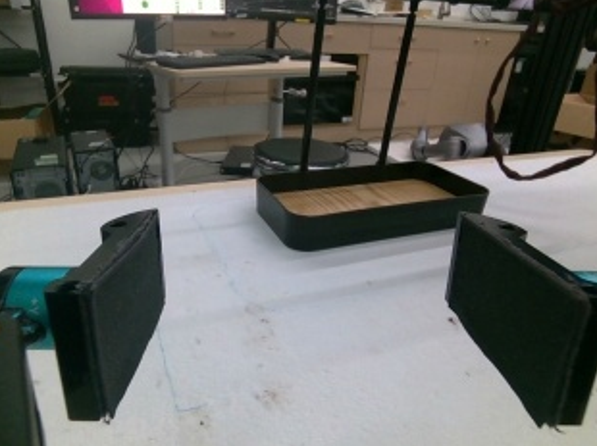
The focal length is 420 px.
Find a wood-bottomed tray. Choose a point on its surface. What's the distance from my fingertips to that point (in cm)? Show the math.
Where the fingertips would meet: at (301, 245), depth ≈ 11.4 cm
Wood-bottomed tray: at (368, 222), depth ≈ 34.2 cm
Forward = object depth − fingertip depth = 34.2 − 11.4 = 22.8 cm
Right of the fingertips ≈ 7.4 cm
Down from the fingertips ≈ -0.4 cm
Total distance = √(forward² + right² + down²) = √(22.8² + 7.4² + (-0.4)²) = 24.0 cm
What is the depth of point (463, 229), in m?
0.098
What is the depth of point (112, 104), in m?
2.608
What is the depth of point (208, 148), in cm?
277.6
